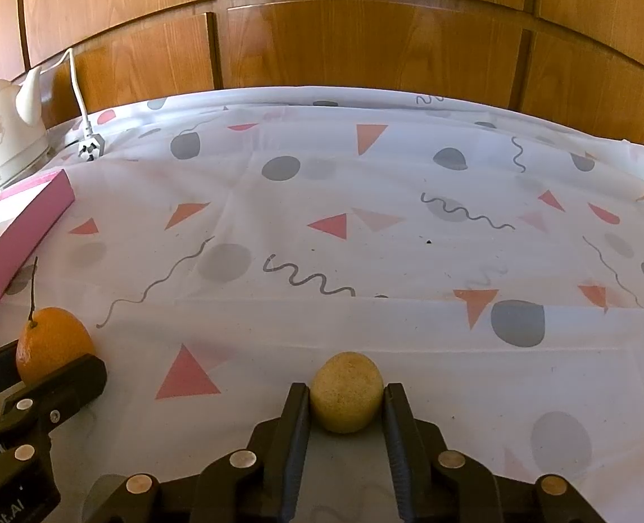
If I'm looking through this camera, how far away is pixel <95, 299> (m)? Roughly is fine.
The camera is 0.16 metres from pixel <95, 299>.
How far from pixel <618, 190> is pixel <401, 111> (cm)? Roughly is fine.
approx 25 centimetres
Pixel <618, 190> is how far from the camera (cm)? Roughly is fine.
I'd estimate 24 centimetres.
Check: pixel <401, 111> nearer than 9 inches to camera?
no
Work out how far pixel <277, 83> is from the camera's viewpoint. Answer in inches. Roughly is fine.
Depth: 16 inches.
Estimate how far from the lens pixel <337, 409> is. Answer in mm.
Somewhere near 103 millimetres.
